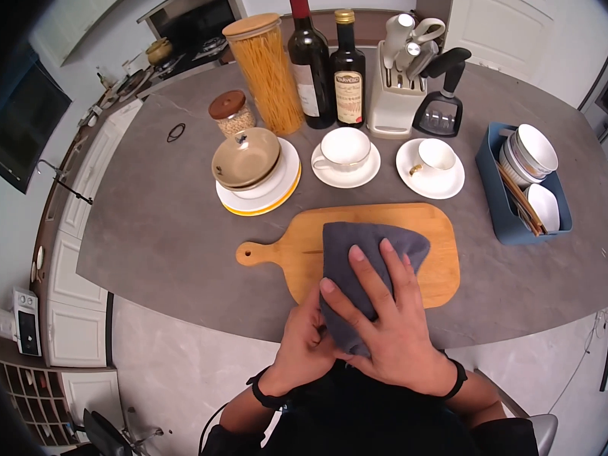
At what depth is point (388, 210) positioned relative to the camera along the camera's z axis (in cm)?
39.0

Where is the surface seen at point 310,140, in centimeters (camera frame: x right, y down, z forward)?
(1.2, -19.1, 48.8)

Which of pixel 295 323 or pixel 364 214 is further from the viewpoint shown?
pixel 364 214

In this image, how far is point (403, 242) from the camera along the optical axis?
0.844 feet

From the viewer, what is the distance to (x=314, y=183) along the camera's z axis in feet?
1.483

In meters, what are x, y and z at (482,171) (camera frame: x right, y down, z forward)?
(0.370, -0.121, 0.374)

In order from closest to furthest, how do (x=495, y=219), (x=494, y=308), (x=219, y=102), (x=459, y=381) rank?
(x=459, y=381), (x=494, y=308), (x=495, y=219), (x=219, y=102)

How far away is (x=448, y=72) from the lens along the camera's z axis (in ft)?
0.990

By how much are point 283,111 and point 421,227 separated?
0.361m

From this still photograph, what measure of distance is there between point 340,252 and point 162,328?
171.1 centimetres

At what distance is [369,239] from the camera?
0.787ft

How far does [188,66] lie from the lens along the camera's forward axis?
3.800 ft

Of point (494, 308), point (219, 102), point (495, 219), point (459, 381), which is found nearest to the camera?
point (459, 381)

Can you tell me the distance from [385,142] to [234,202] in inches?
13.03

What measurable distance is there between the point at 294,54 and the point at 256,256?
36.7 cm

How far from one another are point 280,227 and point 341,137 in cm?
19.9

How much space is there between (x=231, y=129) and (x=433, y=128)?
460 millimetres

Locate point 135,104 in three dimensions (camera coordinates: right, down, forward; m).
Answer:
(-1.269, -0.895, 1.211)

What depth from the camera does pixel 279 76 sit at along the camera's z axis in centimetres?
38.0

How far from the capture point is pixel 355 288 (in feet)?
0.736

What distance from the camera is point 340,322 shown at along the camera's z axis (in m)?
0.212

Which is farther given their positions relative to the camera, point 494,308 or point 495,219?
point 495,219

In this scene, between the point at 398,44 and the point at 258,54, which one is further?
the point at 258,54
